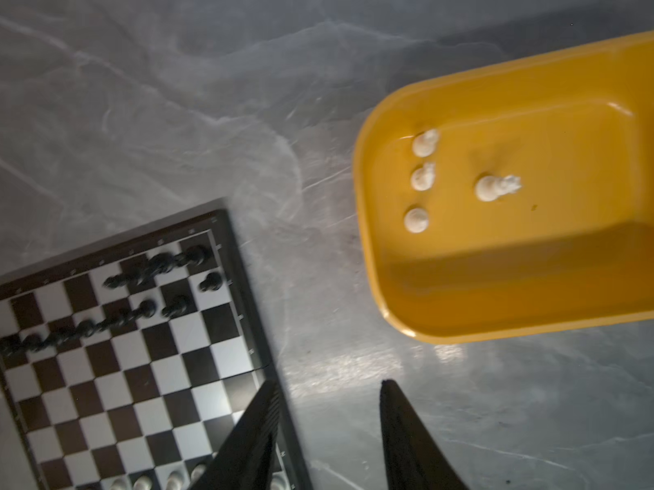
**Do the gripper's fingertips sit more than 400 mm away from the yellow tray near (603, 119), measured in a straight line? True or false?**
False

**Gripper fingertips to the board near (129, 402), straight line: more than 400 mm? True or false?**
False

